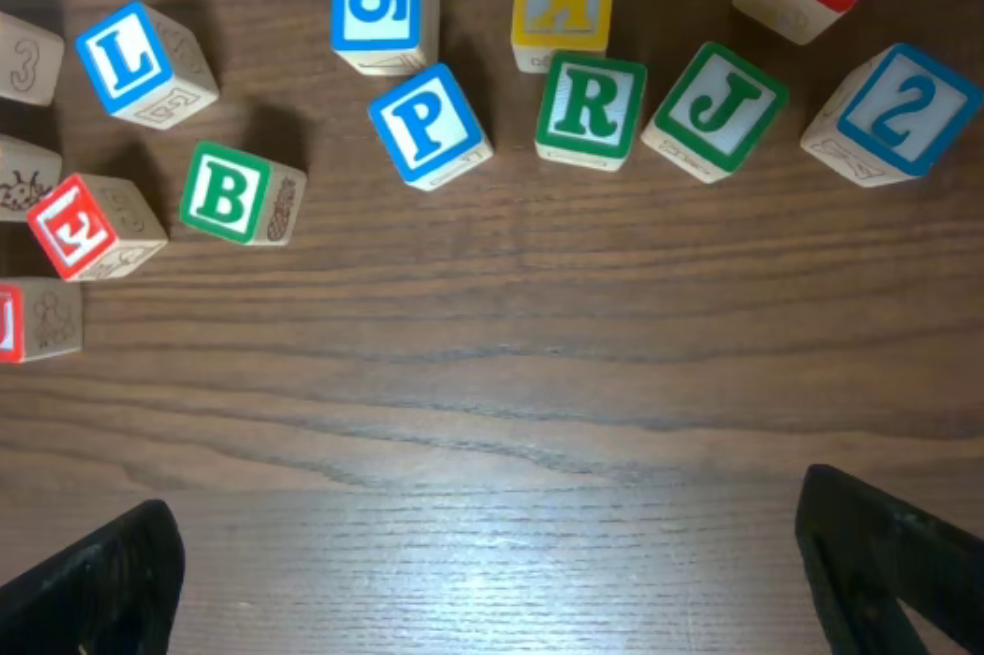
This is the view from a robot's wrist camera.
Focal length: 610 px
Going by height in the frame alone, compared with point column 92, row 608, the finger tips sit higher.
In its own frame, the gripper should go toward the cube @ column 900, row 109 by 12.5 cm right and 5.3 cm up.
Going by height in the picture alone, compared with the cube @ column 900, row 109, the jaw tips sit lower.
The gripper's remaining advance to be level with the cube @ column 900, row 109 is 11.3 cm.
